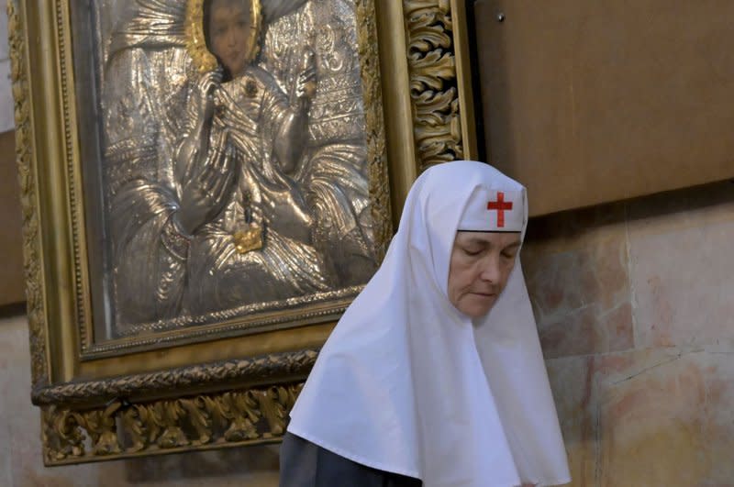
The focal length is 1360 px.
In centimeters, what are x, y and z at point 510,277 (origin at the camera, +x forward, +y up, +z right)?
(343, -9, 36)

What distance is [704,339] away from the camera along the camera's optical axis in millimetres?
3607

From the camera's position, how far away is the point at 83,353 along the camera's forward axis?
4.84 m

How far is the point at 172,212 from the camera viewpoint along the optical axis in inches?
186

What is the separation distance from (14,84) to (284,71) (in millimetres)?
1229

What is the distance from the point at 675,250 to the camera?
145 inches

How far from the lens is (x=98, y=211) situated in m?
4.91

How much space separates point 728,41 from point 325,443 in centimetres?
147

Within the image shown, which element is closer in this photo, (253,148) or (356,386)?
(356,386)

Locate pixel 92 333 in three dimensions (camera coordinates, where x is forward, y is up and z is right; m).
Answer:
(4.85, -0.32, -0.98)

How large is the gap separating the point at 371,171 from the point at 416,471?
4.23 feet

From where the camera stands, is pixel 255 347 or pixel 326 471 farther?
pixel 255 347

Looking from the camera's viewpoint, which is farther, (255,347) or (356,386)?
(255,347)

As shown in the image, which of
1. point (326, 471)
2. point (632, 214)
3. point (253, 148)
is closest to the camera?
point (326, 471)

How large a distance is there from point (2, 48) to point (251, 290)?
6.28 feet

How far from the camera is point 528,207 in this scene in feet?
12.8

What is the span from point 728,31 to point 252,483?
2.24 m

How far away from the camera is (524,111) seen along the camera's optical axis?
3.96m

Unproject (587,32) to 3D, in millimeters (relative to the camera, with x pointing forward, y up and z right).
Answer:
(3811, 592, 619)

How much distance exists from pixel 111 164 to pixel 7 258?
2.55ft

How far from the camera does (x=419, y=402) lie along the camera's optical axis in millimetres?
3191

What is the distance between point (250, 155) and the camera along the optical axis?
14.8 ft

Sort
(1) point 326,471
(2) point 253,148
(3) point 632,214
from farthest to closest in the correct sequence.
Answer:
(2) point 253,148
(3) point 632,214
(1) point 326,471
